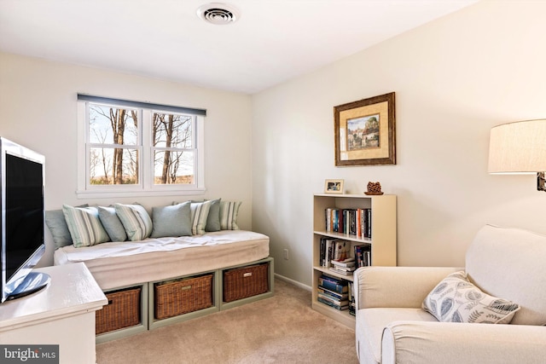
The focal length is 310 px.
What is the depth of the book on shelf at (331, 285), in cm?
286.5
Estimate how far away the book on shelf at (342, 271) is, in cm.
274.2
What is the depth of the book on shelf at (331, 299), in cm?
279.5
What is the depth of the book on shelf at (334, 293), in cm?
283.4
